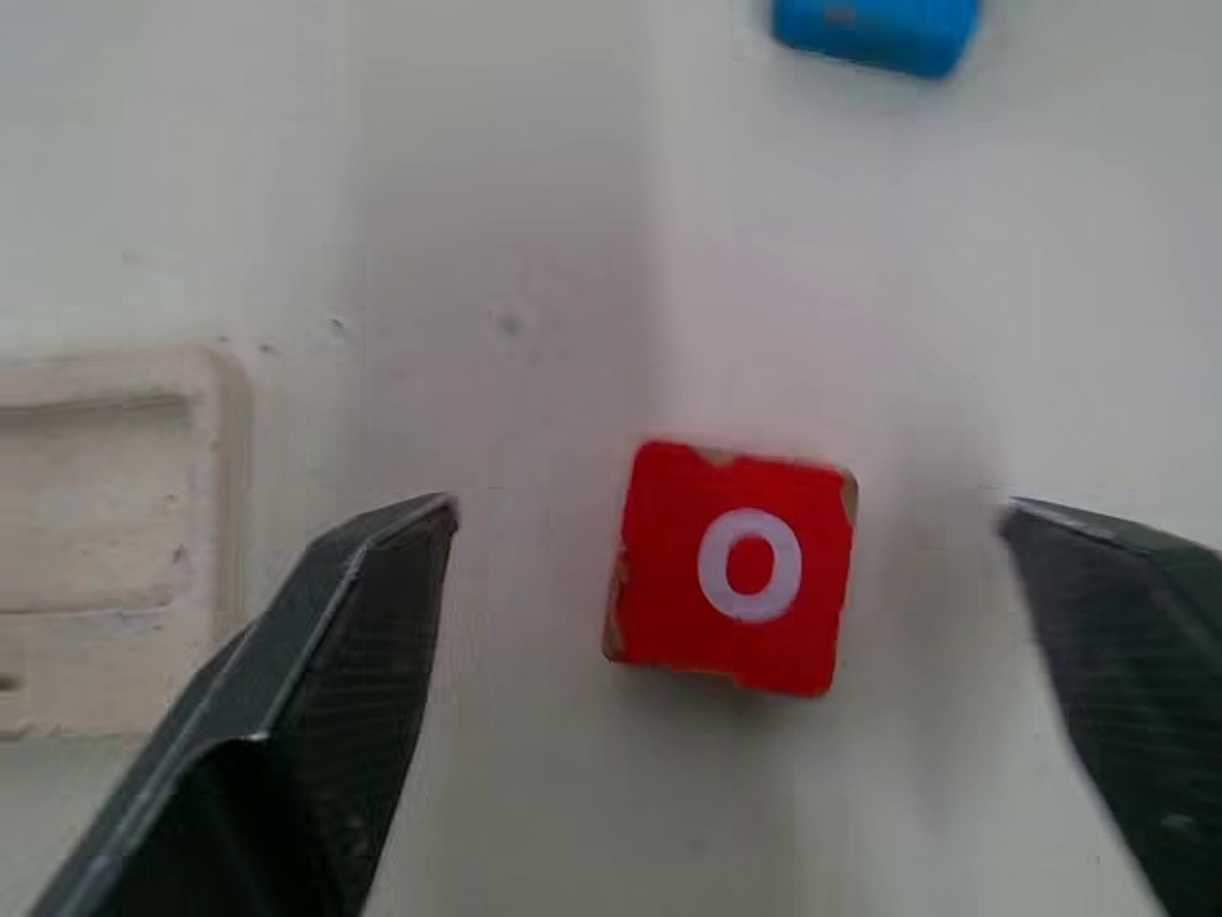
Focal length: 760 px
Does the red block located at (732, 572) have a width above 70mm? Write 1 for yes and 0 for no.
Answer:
0
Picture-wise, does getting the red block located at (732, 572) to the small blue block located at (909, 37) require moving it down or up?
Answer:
Up.
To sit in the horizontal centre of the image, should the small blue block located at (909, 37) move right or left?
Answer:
Left.
